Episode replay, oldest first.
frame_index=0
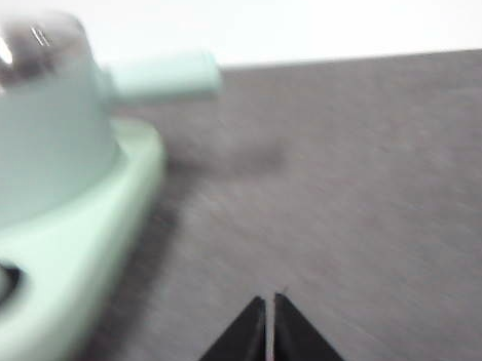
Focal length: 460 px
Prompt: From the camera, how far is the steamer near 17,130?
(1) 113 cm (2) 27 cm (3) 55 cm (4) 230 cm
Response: (2) 27 cm

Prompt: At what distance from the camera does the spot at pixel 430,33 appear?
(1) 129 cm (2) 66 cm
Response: (2) 66 cm

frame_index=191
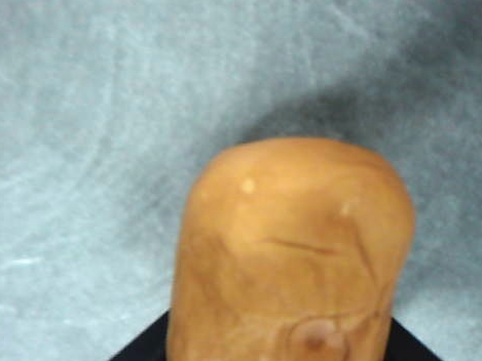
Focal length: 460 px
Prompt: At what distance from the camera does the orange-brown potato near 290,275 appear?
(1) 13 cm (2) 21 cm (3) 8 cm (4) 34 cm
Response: (3) 8 cm

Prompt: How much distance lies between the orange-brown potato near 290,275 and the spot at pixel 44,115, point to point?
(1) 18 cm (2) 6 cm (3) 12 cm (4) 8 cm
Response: (4) 8 cm

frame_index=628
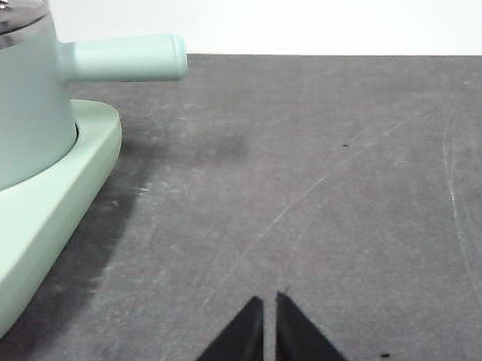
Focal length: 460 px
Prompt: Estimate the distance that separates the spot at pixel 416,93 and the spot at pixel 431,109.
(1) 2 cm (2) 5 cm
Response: (2) 5 cm

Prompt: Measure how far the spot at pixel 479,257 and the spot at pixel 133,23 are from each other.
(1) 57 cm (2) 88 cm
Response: (1) 57 cm

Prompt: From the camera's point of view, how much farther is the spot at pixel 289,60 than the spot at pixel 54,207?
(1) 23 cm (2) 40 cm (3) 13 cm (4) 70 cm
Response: (2) 40 cm

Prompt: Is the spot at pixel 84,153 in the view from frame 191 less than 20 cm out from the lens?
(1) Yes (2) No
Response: (1) Yes

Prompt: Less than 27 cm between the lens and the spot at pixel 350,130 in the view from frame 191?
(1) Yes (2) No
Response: (1) Yes

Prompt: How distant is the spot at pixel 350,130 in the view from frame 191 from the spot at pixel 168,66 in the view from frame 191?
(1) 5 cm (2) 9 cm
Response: (1) 5 cm

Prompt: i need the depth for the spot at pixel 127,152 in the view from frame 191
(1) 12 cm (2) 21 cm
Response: (1) 12 cm

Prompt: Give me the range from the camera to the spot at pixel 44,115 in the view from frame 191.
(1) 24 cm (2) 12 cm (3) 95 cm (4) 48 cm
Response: (2) 12 cm

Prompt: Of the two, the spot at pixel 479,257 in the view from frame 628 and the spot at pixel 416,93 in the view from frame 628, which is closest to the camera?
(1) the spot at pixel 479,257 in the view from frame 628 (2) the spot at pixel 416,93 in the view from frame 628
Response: (1) the spot at pixel 479,257 in the view from frame 628

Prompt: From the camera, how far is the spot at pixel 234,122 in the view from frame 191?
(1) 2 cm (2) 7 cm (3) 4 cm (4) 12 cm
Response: (4) 12 cm

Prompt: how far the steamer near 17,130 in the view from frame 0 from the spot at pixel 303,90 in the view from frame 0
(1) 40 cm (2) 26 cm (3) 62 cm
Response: (1) 40 cm

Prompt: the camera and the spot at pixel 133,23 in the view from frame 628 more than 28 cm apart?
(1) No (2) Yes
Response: (2) Yes

